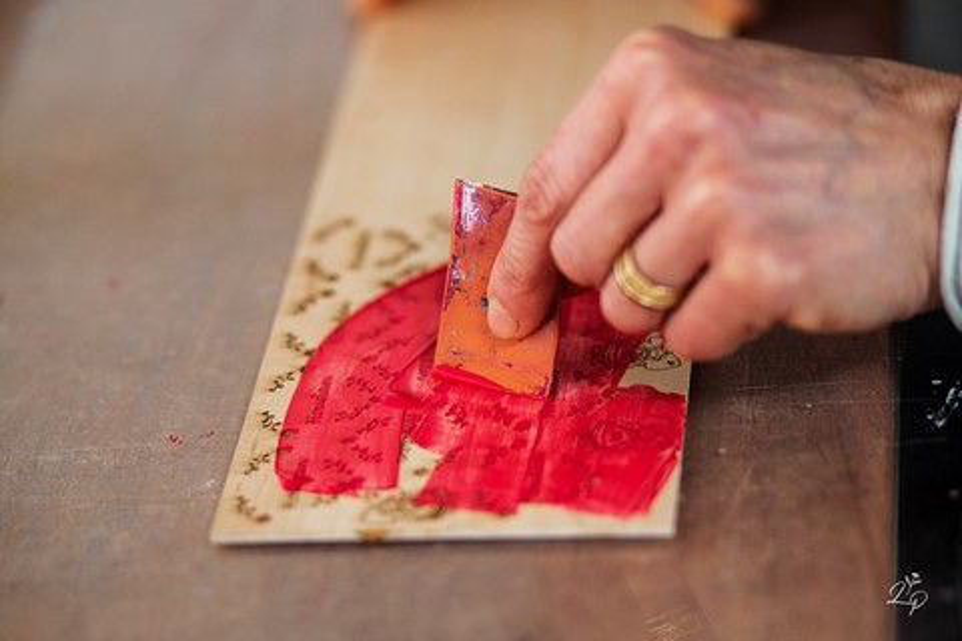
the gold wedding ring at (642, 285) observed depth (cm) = 49.2
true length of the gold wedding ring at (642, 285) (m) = 0.020
